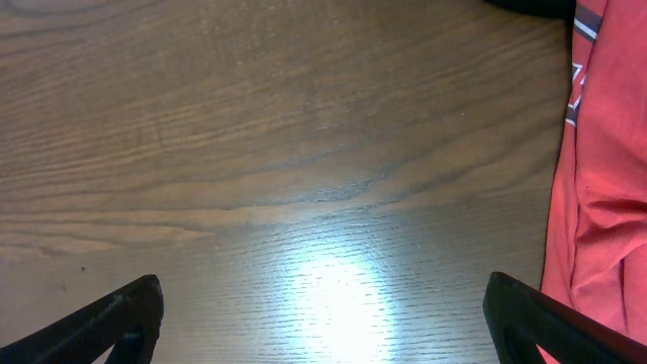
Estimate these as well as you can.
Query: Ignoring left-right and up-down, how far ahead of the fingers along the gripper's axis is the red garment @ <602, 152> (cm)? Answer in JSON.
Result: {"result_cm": 11.9}
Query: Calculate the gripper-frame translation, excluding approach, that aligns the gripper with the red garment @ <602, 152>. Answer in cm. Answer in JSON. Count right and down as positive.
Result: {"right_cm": 17.3, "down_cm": -0.4}
